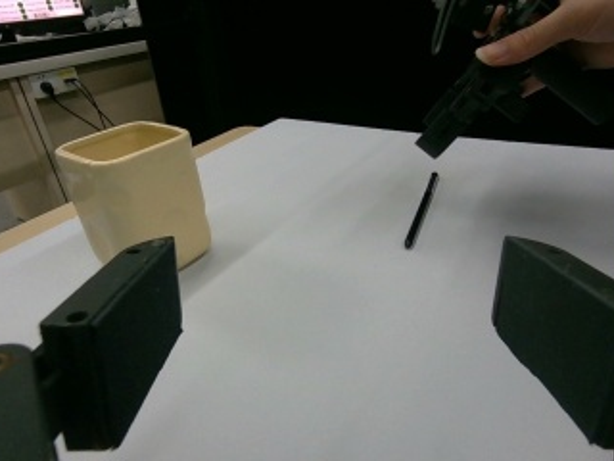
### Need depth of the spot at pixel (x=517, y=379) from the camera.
23.7 cm

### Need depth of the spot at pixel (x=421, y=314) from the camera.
29.1 cm

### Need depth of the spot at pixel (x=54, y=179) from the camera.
158.7 cm

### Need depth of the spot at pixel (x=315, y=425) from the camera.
22.0 cm

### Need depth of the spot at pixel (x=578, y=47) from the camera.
32.9 cm

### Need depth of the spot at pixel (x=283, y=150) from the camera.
60.2 cm

